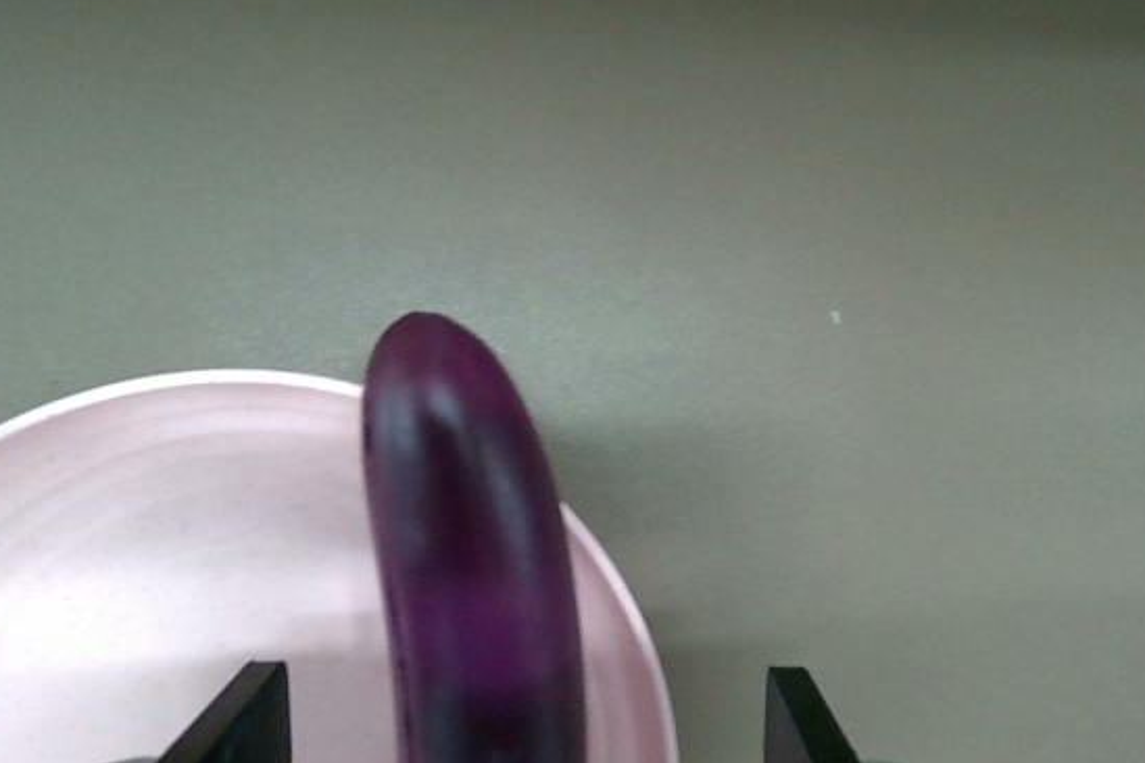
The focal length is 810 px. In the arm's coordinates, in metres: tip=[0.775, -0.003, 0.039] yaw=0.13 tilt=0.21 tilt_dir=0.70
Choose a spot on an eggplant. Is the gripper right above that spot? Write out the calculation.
Eggplant: at (470, 618)
Spot straight below the gripper: (531, 681)
Error right in the picture ≈ -0.013 m
Error up in the picture ≈ 0.018 m
Picture right, in the arm's axes = (cos(yaw), sin(yaw)) = (cos(0.13), sin(0.13)) = (0.992, 0.130)
Picture up, in the arm's axes = (-sin(yaw), cos(yaw)) = (-0.130, 0.992)
Move = error right × picture right + error up × picture up = -0.013 × (0.992, 0.130) + 0.018 × (-0.130, 0.992) = (-0.015, 0.016) m
Target = tip + move = (0.775, -0.003) + (-0.015, 0.016) = (0.760, 0.013) m
Distance to move = √((-0.015)² + 0.016²) = 0.022 m
Lined up (within 0.02 m)? 0.022 ≥ 0.02, so no
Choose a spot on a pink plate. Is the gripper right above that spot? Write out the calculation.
Pink plate: at (117, 555)
Spot straight below the gripper: (531, 681)
Error right in the picture ≈ -0.092 m
Error up in the picture ≈ 0.023 m
Picture right, in the arm's axes = (cos(yaw), sin(yaw)) = (cos(0.13), sin(0.13)) = (0.992, 0.130)
Picture up, in the arm's axes = (-sin(yaw), cos(yaw)) = (-0.130, 0.992)
Move = error right × picture right + error up × picture up = -0.092 × (0.992, 0.130) + 0.023 × (-0.130, 0.992) = (-0.094, 0.011) m
Target = tip + move = (0.775, -0.003) + (-0.094, 0.011) = (0.681, 0.008) m
Distance to move = √((-0.094)² + 0.011²) = 0.095 m
Lined up (within 0.02 m)? 0.095 ≥ 0.02, so no
